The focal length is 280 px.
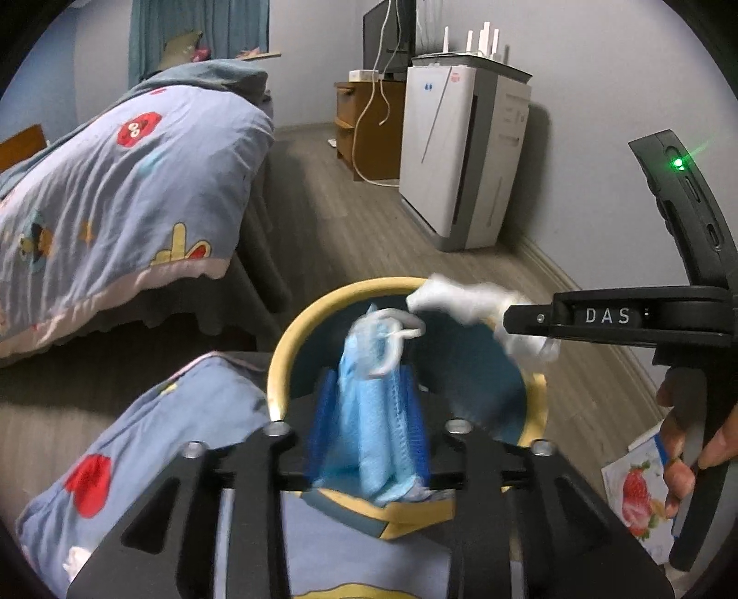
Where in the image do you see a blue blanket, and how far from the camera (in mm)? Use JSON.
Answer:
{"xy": [175, 437], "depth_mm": 202}

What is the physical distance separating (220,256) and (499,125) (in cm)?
73.3

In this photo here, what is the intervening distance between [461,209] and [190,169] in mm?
709

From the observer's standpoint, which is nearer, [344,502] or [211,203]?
[344,502]

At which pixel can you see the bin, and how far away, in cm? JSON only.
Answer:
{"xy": [295, 332], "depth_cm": 27.1}

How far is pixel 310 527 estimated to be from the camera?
165mm

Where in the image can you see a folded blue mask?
(373, 414)

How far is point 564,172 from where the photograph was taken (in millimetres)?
585

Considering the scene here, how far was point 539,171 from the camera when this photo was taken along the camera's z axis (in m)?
0.672

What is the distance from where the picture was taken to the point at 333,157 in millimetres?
1577

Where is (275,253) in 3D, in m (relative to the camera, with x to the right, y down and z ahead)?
(-0.287, -0.156, 0.822)

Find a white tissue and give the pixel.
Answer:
(461, 300)

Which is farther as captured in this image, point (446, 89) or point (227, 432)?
point (446, 89)

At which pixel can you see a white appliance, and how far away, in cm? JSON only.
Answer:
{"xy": [461, 152], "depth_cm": 63.8}

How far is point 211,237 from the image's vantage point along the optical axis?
0.805ft

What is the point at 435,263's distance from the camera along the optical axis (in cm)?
80.8

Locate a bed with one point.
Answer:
(115, 184)

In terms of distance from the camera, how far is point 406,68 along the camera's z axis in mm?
881

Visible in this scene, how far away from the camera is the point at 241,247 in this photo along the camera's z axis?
0.409 metres

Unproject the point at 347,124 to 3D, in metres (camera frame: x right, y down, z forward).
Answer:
(-0.106, -0.877, 1.178)

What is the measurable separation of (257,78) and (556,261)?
89.7 cm

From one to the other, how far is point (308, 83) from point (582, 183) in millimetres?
2590
